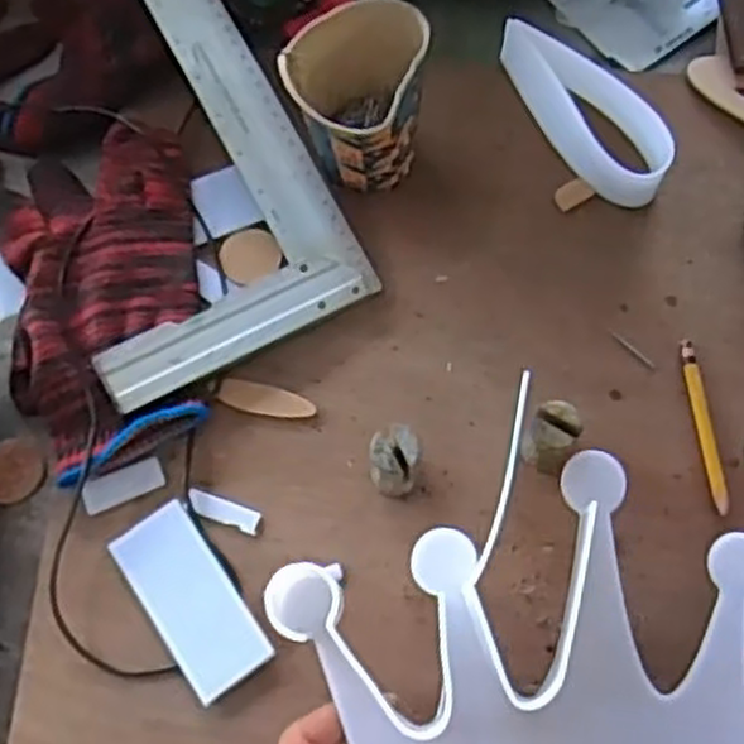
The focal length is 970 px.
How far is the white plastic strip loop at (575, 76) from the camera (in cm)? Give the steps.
Edges: (503, 31), (663, 180)
Physical size parallel to the image plane: about 13.1 cm
Apparent size = sqrt((663 - 503)^2 + (180 - 31)^2) = 219 px
Distance from the camera = focal length * physical size / apparent size = 970 * 13.1 / 219 = 58.0 cm
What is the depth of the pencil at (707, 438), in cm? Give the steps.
Edges: (684, 340), (724, 516)
Physical size parallel to the image plane: about 9.8 cm
Apparent size = sqrt((724 - 684)^2 + (516 - 340)^2) = 180 px
Distance from the camera = focal length * physical size / apparent size = 970 * 9.8 / 180 = 52.8 cm
